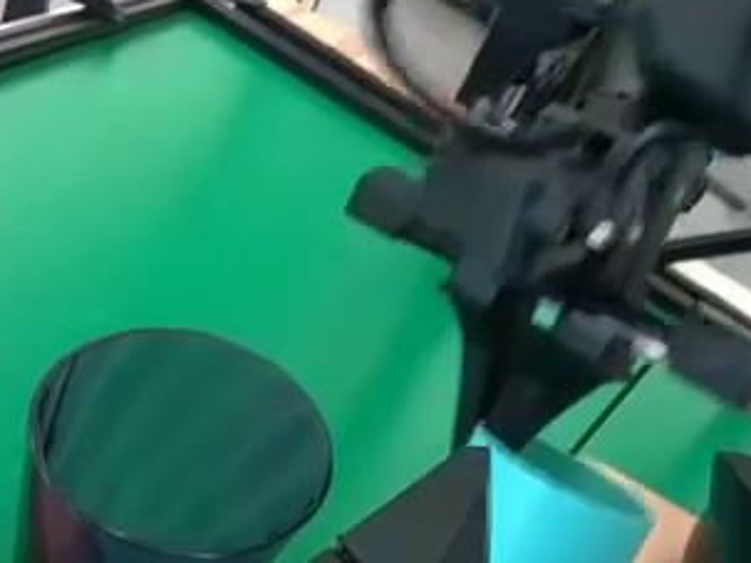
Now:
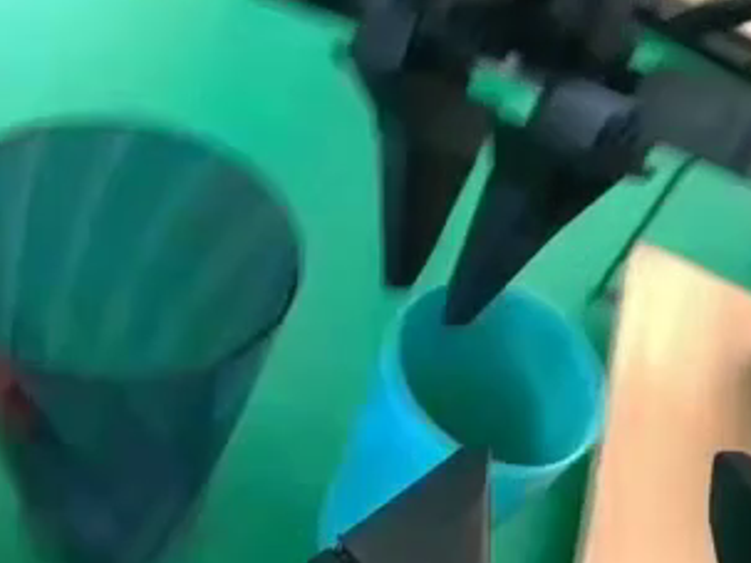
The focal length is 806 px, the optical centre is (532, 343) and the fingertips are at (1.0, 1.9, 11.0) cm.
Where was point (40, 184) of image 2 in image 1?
[121, 375]
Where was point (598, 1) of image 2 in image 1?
[632, 269]
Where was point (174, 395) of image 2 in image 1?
out of view
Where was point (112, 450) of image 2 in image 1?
out of view
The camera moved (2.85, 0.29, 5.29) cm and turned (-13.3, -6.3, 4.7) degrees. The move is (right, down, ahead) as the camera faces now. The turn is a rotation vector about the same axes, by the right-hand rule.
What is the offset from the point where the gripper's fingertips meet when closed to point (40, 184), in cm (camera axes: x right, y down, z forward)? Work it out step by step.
Same point in image 1: (121, 375)
Lens distortion: small
Without the rotation = (121, 375) rotated by (13.3, 6.3, -4.7) degrees = (219, 218)
Shift in x = 219 - 40 = 179 px
Pixels from centre = 219 - 532 = -313 px
Depth = (focal length * move right - pixels from centre * move ahead) / shift = (806 * 2.85 - (-313) * 5.29) / 179 = (2297.1 - (-1655.77)) / 179 = 3952.87 / 179 = 22.1 cm
Right of the camera ~ -13.7 cm
Down from the camera ~ -4.4 cm
From the fingertips = (right, down, depth) - fingertips = (-13.7, -4.4, 22.1) - (1.0, 1.9, 11.0) = (-14.7, -6.3, 11.1) cm
If I closed now, would that point be between the fingertips? no
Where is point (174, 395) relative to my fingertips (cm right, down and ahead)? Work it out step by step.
Same point in image 1: out of view, so can't triangulate
Estimated depth ~ 20.2 cm
Right of the camera = (x - centre x) * depth / focal length = (174 - 532) * 20.2 / 806 = -9.0 cm
Down from the camera = (y - centre y) * depth / focal length = (395 - 343) * 20.2 / 806 = 1.3 cm
From the fingertips = (right, down, depth) - fingertips = (-9.0, 1.3, 20.2) - (1.0, 1.9, 11.0) = (-10.0, -0.6, 9.2) cm
If I closed now, would that point be between the fingertips? no
